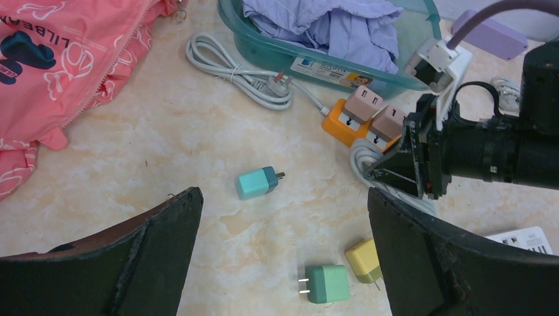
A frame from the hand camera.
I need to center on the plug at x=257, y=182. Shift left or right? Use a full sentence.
The lateral correction needed for the plug at x=257, y=182 is to the left.
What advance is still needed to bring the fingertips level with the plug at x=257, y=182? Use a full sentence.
Measured along the approach axis, the fingertips are short of the plug at x=257, y=182 by 11.7 centimetres.
